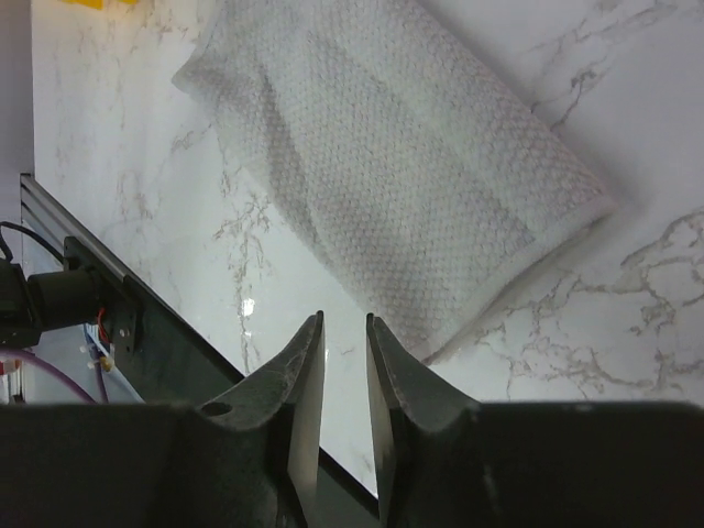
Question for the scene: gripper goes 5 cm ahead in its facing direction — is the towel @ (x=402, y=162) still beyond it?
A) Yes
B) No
A)
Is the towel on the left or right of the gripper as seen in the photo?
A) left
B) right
B)
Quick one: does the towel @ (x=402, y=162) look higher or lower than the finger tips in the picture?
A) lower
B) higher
B)
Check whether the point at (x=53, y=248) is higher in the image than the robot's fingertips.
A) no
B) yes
B)
